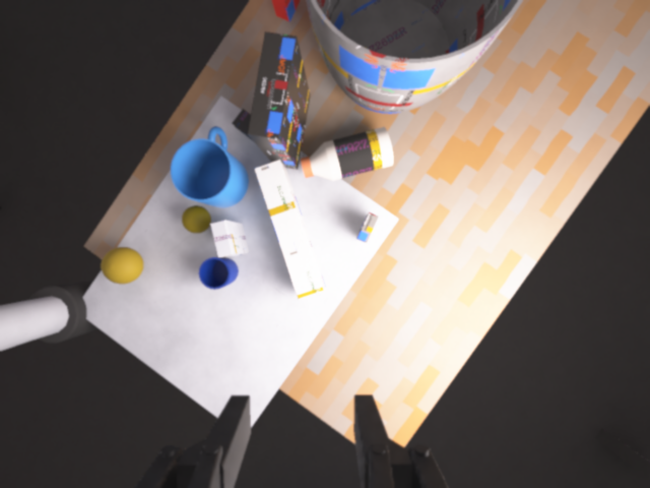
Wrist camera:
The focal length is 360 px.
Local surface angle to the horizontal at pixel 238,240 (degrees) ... 90
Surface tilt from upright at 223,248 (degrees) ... 89
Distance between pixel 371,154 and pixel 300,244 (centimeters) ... 16.1
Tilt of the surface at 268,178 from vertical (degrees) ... 90
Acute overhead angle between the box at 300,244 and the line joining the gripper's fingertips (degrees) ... 71
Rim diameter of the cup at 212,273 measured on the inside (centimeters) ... 4.1
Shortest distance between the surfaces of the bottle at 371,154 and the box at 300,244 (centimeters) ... 2.5
